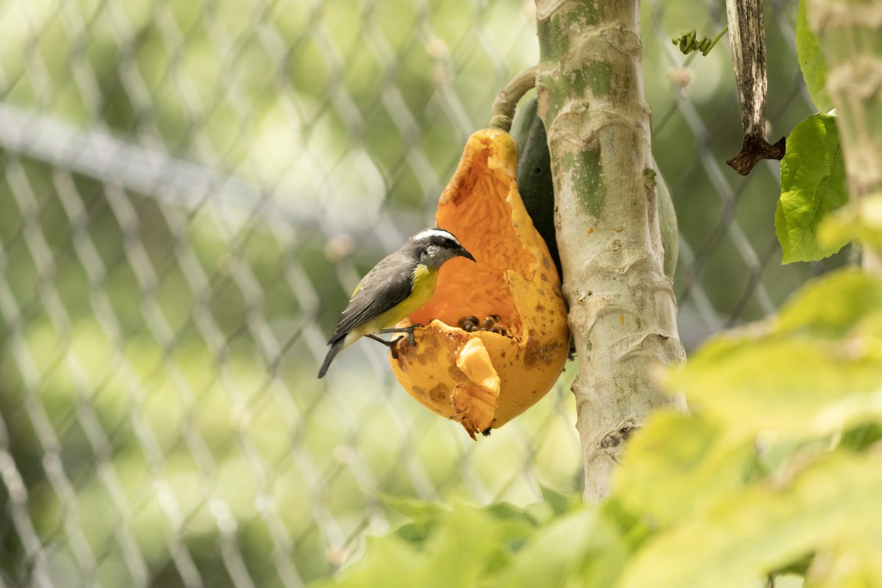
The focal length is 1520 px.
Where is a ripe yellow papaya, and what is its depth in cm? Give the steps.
Pixel: (488, 300)
Edge pixels: (475, 436), (498, 128)
Apparent size = sqrt((498 - 475)^2 + (436 - 128)^2) = 309 px
Actual size: about 17.8 cm
Depth = focal length * actual size / apparent size = 1520 * 17.8 / 309 = 87.6 cm
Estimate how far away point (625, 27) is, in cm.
82.0
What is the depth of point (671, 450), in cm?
52.1
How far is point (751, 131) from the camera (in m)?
0.77
